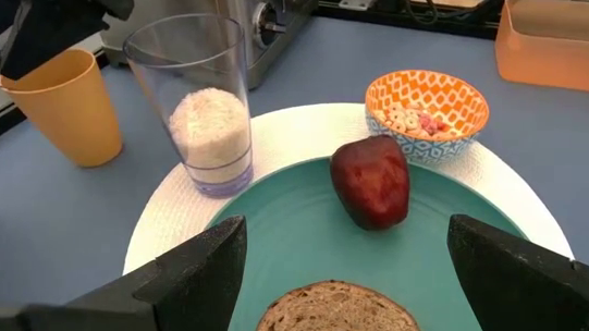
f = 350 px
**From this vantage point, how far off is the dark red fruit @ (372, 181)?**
approx. 26.2 cm

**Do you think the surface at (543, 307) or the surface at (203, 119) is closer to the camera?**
the surface at (543, 307)

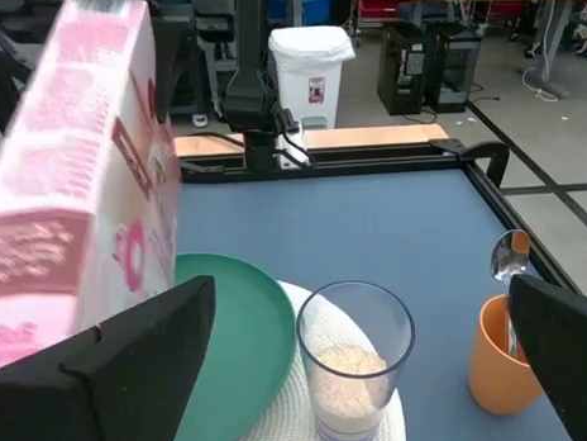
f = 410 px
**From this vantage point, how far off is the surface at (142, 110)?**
approx. 26.7 cm

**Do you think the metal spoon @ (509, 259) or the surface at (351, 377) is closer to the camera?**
the surface at (351, 377)

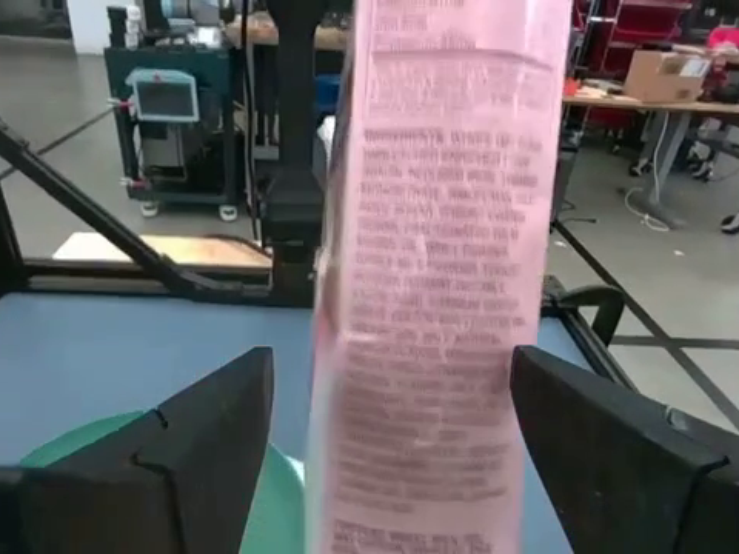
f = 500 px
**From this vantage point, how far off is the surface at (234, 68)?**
approx. 265.7 cm

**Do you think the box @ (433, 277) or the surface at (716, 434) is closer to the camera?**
the surface at (716, 434)

